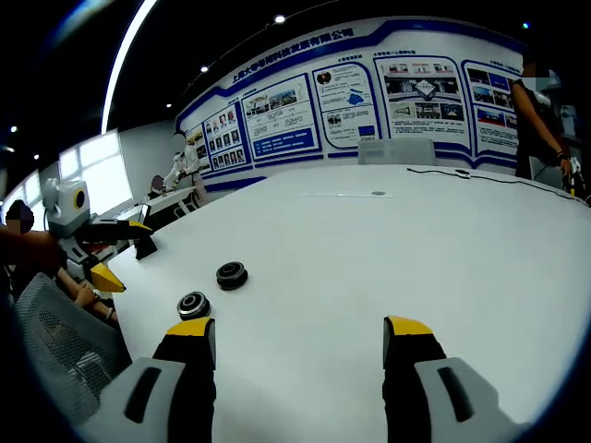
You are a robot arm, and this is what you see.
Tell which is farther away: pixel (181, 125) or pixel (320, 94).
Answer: Pixel (181, 125).
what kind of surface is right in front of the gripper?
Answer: a big white tabletop
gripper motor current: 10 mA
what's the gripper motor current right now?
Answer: 10 mA
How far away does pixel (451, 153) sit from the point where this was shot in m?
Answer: Approximately 1.50 meters.
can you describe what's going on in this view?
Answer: a gripper with yellow-tipped fingers is reaching over a white table with two small round dark parts on it. there's another robot arm or gripper off to the left, and people are partly visible at the sides. the back wall is covered in blue and white display panels with chinese writing.
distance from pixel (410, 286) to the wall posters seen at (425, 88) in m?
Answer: Approximately 2.21 meters.
